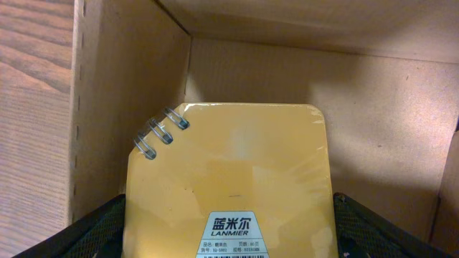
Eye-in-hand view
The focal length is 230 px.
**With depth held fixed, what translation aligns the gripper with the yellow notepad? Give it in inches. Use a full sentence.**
In the plane normal to the approach direction, the tool must move to align with the yellow notepad by 0.0 inches right and 0.5 inches up.

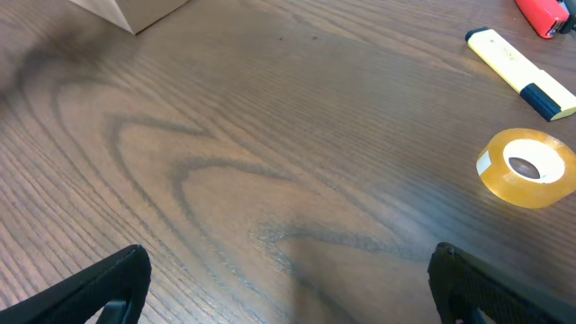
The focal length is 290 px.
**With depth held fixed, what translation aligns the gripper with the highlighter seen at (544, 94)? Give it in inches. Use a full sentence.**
In the plane normal to the approach direction, the tool must move to align with the highlighter seen at (544, 94) by 8.2 inches right and 0.9 inches up.

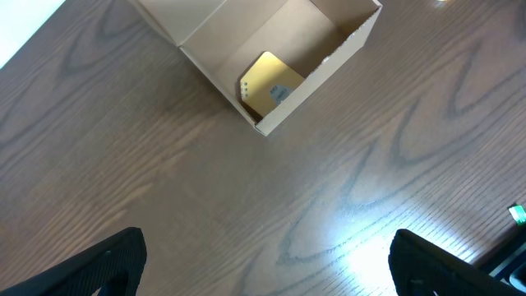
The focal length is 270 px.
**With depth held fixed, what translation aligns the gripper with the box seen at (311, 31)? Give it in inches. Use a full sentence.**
In the plane normal to the approach direction, the tool must move to align with the box by 2.7 inches right and 2.1 inches up.

